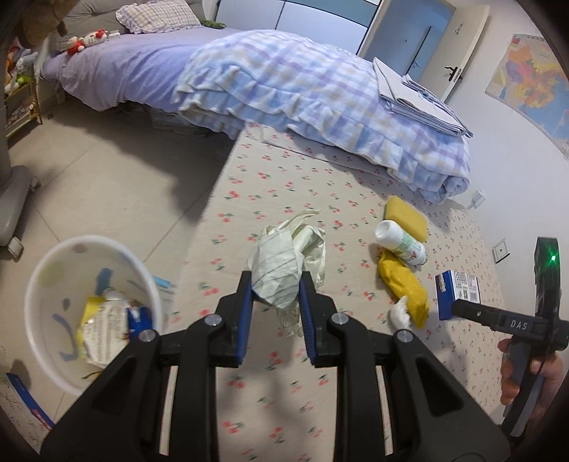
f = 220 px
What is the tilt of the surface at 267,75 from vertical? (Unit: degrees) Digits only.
36
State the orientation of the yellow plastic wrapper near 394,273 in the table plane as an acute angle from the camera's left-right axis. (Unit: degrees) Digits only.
52
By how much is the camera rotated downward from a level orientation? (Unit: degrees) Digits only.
51
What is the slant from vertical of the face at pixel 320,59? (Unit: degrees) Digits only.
68
